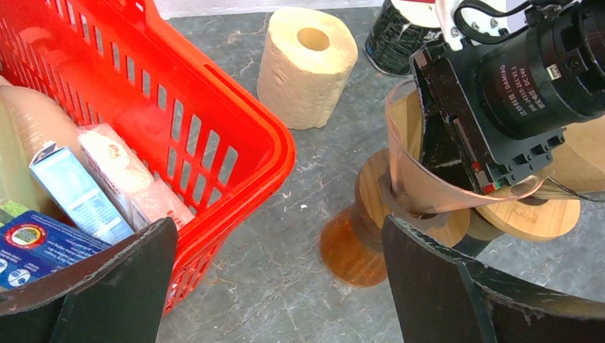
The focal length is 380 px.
depth at the surface at (423, 317) - 10.7 cm
the surface at (338, 2) observed depth - 68.7 cm
direct distance the surface at (423, 317)–the surface at (500, 17) - 21.5 cm
lens-to-surface at (339, 3) distance - 68.8 cm
the surface at (600, 86) distance from lens - 17.8 cm
